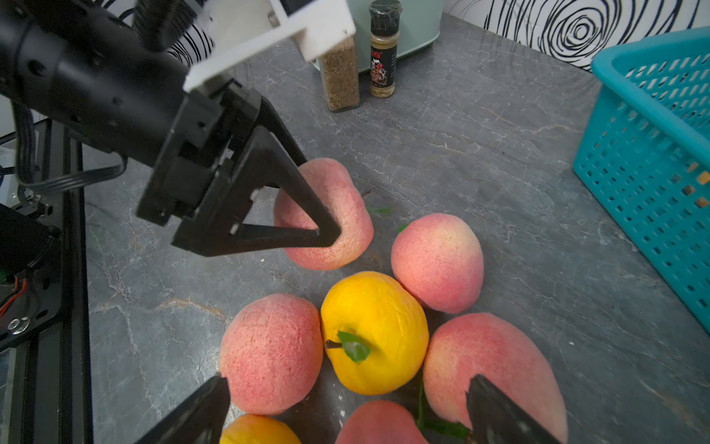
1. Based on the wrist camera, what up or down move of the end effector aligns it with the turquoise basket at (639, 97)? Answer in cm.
up by 8.2
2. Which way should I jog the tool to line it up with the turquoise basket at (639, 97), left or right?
right
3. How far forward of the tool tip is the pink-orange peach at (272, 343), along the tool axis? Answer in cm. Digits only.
4.4
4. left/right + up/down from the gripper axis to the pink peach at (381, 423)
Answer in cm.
right by 1.9 and down by 7.3
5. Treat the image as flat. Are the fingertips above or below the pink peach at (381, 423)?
above
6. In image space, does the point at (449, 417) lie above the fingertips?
no
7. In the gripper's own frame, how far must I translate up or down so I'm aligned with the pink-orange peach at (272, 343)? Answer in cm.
down by 4.6
